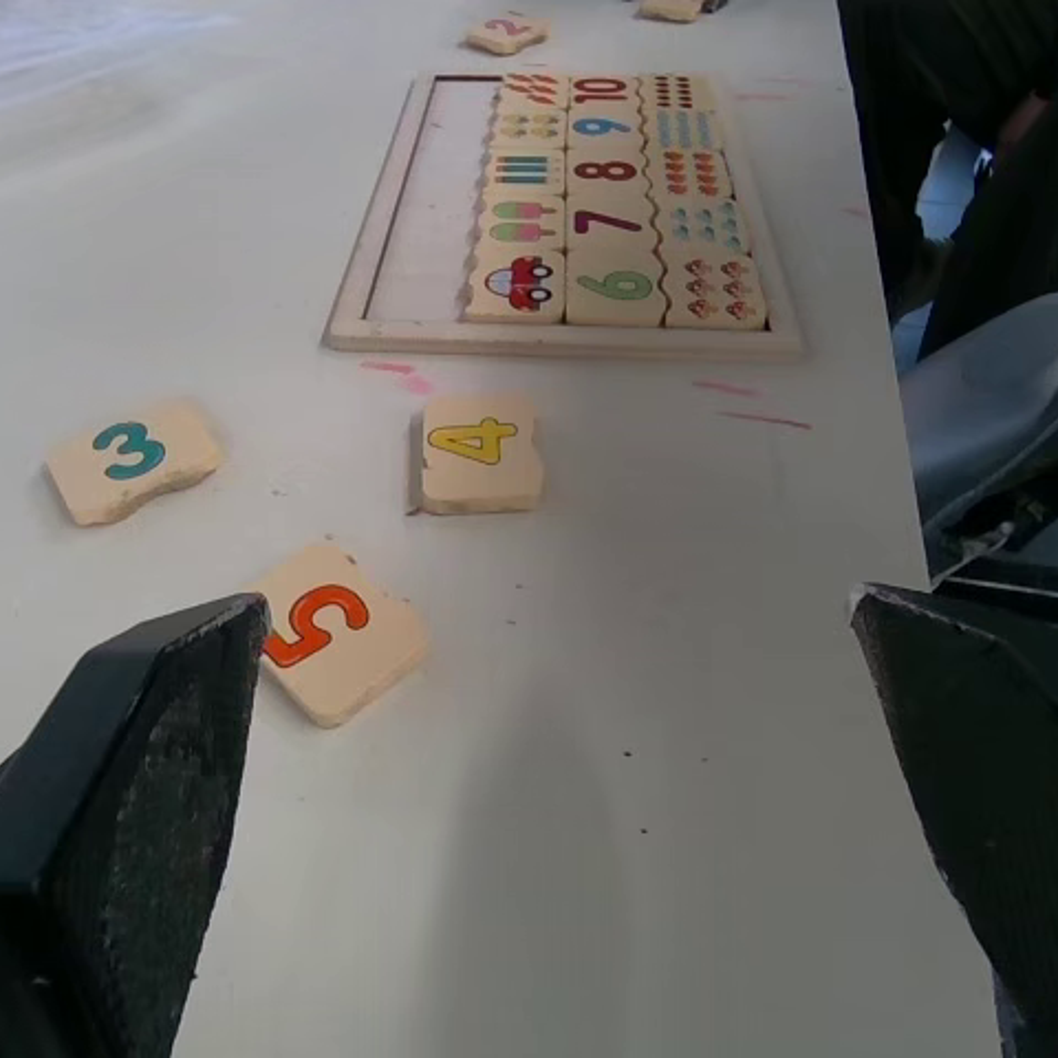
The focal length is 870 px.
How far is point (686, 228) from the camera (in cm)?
27.4
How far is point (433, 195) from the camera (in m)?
0.297
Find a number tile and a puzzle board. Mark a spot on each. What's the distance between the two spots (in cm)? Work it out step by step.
Number tile: at (150, 452), depth ≈ 20.8 cm
Puzzle board: at (408, 287), depth ≈ 25.6 cm
Difference across the image ≈ 7.9 cm
Depth difference = 25.6 - 20.8 = 4.8 cm
Total distance = √(difference across the image² + depth difference²) = √(7.9² + 4.8²) = 9.2 cm
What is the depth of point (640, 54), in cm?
39.4
